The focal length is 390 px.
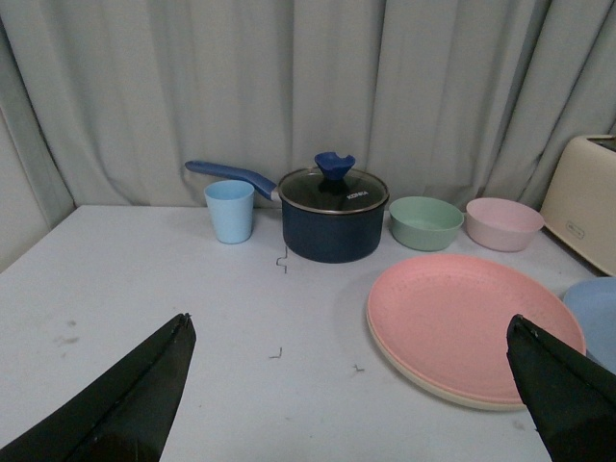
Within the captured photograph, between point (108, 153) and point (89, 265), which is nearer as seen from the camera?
point (89, 265)

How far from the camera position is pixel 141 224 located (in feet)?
2.17

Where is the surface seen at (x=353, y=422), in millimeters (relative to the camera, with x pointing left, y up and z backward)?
(-43, -171, -353)

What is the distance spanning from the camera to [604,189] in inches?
21.26

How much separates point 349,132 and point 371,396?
404 millimetres

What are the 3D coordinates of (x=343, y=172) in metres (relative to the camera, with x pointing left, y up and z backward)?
(-0.052, 0.093, -0.561)

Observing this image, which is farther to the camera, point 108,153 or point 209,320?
point 108,153

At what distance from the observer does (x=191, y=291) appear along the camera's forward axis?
0.52 meters

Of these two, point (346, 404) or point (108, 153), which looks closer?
point (346, 404)

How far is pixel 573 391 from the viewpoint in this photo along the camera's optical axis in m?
0.08

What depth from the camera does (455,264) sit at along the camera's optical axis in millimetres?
527

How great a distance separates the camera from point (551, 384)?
0.08 m

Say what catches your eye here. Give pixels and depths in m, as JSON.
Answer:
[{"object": "pink plate", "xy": [471, 317], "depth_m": 0.467}]

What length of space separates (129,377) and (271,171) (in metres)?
0.60

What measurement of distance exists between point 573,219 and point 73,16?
0.80 meters

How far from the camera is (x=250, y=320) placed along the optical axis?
1.530 feet

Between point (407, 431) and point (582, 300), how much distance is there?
0.32 m

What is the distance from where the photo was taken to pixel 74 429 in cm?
6.3
